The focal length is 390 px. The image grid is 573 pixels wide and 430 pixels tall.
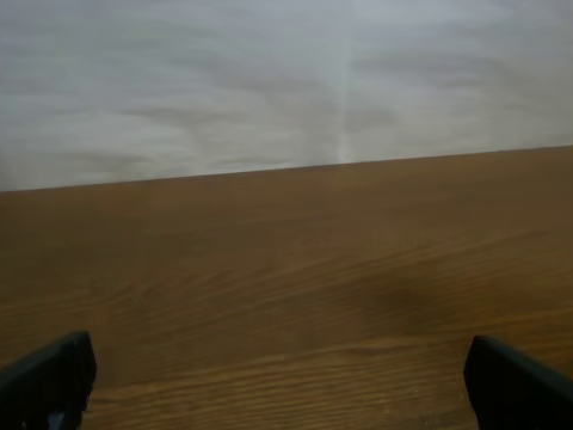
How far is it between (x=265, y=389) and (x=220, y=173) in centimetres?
41.7

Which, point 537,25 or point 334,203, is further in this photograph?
point 537,25

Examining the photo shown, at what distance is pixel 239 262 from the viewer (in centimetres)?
43.1

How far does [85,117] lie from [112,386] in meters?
0.41

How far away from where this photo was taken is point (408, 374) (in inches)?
11.98

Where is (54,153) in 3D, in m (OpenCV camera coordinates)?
(-0.347, -0.092, 0.565)

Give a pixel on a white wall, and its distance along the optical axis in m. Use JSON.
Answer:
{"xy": [260, 71], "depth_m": 0.580}

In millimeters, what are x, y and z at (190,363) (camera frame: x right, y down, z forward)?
(-77, 120, 309)

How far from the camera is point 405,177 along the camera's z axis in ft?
2.11

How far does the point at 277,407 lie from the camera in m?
0.28

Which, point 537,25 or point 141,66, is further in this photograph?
point 537,25

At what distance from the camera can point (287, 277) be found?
40.8cm

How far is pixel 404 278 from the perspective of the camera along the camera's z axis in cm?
41.0

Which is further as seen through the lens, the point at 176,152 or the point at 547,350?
the point at 176,152

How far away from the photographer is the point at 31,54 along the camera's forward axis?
0.49 m

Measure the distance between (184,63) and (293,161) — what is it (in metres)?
0.23

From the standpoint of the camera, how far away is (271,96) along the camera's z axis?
60.3 centimetres

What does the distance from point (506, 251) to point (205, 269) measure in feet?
1.14
